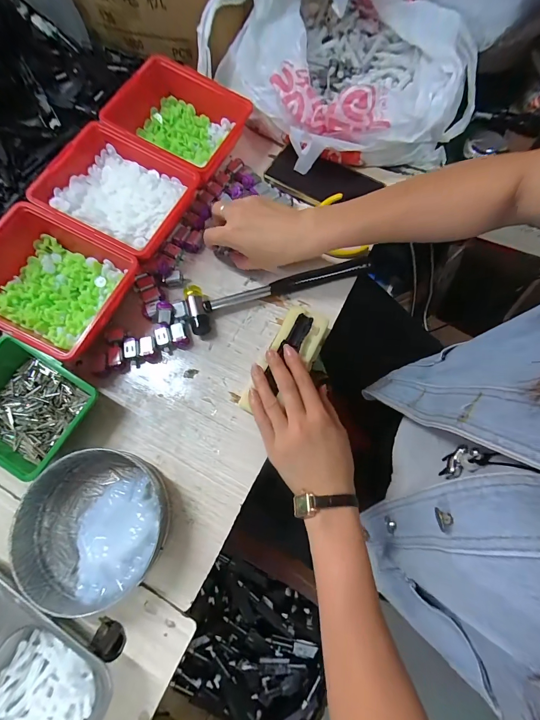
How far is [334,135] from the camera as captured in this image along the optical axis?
1.415ft

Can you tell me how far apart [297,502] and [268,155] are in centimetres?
50.0

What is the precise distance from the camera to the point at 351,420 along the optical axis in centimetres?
54.2

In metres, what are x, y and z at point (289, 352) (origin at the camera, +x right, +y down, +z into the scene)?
(0.021, -0.007, 0.350)

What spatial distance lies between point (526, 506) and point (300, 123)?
1.562ft

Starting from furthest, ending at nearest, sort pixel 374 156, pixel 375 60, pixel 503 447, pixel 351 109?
pixel 375 60 → pixel 374 156 → pixel 351 109 → pixel 503 447

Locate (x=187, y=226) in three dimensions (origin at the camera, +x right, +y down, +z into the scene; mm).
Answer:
(-118, -189, 446)

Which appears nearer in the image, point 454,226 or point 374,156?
point 454,226

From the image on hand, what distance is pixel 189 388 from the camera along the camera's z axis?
14.62 inches

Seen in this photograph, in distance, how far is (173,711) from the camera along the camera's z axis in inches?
20.74

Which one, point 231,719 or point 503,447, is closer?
point 503,447

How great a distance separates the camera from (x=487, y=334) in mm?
299

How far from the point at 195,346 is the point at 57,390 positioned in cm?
16.1

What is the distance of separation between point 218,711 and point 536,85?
116.2cm

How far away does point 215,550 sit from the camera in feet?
1.034

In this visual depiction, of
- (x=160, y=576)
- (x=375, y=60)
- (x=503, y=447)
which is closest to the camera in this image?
(x=503, y=447)

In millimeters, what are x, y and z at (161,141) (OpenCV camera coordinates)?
(-161, -322, 467)

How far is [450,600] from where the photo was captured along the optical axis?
225 millimetres

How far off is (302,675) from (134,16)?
1.104 metres

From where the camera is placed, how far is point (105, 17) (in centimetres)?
50.1

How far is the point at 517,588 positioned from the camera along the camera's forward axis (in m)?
0.174

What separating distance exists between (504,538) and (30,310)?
19.30 inches

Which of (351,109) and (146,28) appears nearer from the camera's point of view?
(351,109)
